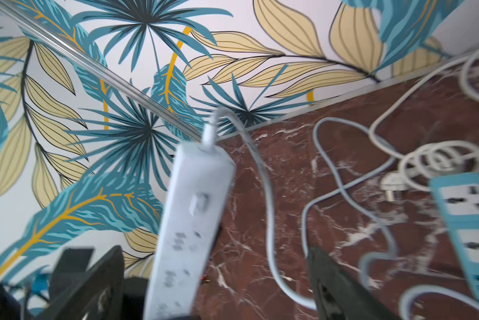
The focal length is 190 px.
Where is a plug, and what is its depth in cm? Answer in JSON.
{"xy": [392, 184], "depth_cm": 32.9}
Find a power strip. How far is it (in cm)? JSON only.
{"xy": [204, 169], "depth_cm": 13.9}
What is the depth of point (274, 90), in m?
0.59
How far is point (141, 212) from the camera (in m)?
0.73
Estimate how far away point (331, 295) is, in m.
0.08
